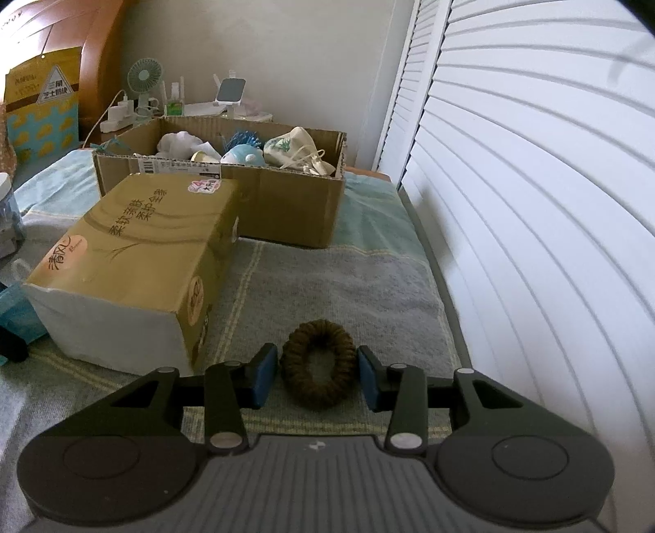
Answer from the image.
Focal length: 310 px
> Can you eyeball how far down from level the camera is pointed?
Around 38°
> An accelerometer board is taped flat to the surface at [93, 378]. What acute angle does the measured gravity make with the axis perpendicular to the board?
Around 0°
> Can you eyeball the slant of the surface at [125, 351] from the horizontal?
Around 88°
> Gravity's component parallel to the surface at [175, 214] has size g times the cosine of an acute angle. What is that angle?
Around 86°
